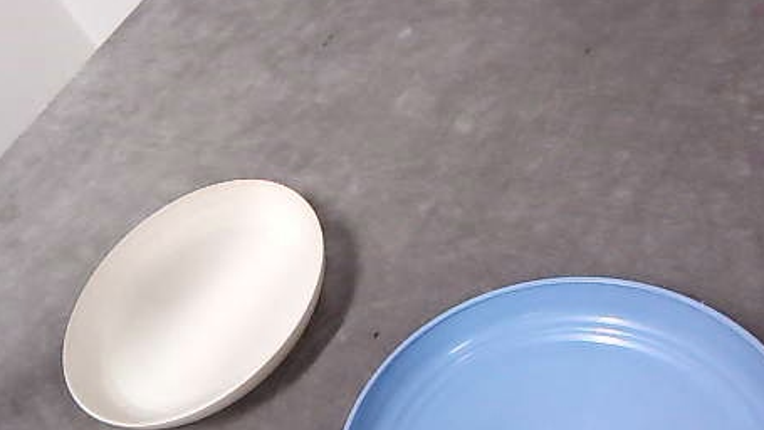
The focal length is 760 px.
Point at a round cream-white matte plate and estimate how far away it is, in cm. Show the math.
Pixel: (202, 298)
Edges: (90, 412), (303, 198)
Apparent span = sqrt((303 - 90)**2 + (412 - 198)**2) = 302 px
Real span ~ 19.5 cm
Depth = focal length * real span / apparent span = 760 * 19.5 / 302 = 49.1 cm
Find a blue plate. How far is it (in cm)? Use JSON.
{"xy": [617, 415], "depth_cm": 34.1}
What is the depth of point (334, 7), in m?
0.669
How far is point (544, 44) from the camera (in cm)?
51.5
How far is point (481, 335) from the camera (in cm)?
38.7
